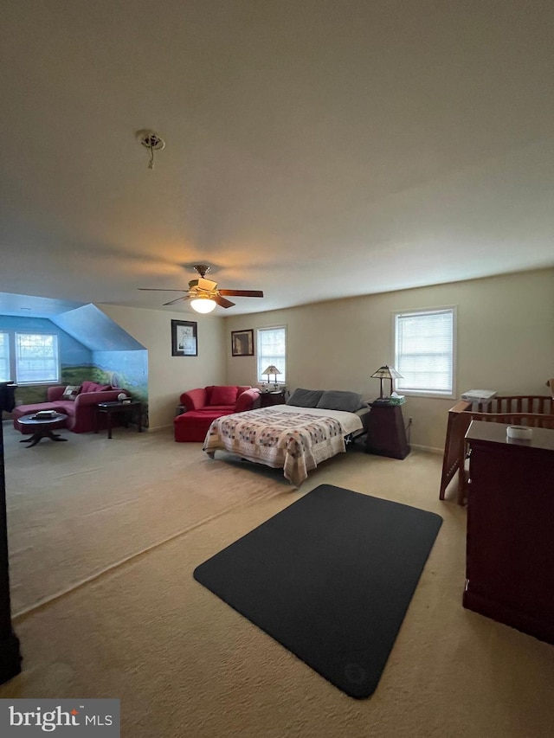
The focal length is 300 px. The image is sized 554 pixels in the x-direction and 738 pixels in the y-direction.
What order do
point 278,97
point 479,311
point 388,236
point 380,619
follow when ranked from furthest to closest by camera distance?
1. point 479,311
2. point 388,236
3. point 380,619
4. point 278,97

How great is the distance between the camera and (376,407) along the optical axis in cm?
422

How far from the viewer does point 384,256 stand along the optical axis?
3.01 m

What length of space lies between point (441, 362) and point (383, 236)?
8.17ft

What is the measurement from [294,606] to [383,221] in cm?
262

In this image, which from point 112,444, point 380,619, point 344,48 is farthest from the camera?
point 112,444

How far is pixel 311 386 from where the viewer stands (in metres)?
5.66

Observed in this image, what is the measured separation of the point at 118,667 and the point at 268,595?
0.79 metres

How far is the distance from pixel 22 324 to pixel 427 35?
866cm

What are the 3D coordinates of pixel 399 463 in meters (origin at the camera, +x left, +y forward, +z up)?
(-1.63, 3.96, -1.25)

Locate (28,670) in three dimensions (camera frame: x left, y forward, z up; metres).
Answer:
(1.11, 1.33, -1.35)

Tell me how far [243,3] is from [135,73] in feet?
1.53

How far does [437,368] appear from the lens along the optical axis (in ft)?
14.1

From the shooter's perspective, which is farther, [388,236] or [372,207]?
[388,236]

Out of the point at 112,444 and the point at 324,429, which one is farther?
the point at 112,444

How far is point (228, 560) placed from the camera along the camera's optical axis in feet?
6.82

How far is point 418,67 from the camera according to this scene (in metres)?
1.07

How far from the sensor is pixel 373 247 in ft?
9.04

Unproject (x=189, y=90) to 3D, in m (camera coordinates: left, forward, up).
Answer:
(0.34, 1.15, 1.07)

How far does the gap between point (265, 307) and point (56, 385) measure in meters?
5.58

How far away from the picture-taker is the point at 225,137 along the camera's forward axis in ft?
4.58

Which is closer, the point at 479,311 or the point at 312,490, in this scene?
the point at 312,490

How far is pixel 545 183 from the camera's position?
1764mm
